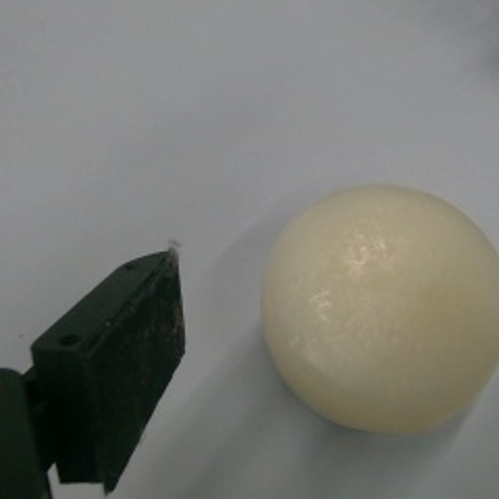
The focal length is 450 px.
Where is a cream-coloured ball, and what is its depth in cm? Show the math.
Pixel: (387, 304)
Endpoints: (386, 186), (386, 431)
Span in the image = 431 - 186 = 245 px
Real span ≈ 6.5 cm
Distance from the camera = focal length · real span / span in the image = 450 · 6.5 / 245 = 11.9 cm
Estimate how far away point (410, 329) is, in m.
0.109
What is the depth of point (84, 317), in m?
0.072
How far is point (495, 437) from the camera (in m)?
0.132
